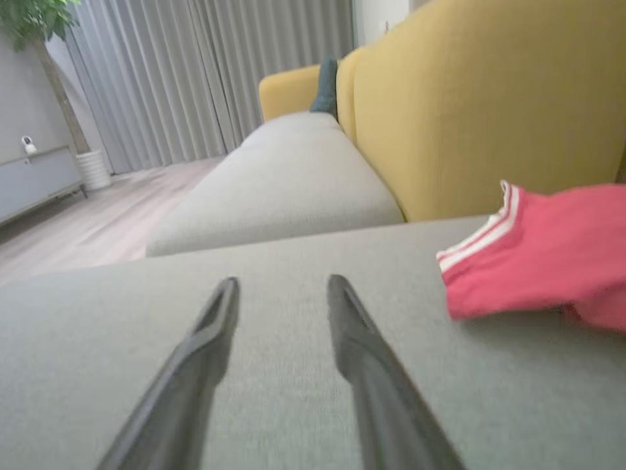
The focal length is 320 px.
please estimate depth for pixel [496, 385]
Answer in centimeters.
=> 20.4
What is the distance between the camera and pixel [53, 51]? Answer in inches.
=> 120.0
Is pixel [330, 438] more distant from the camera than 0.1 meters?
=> Yep
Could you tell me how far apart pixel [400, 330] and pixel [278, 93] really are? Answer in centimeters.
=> 281.4
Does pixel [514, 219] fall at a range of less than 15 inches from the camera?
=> Yep
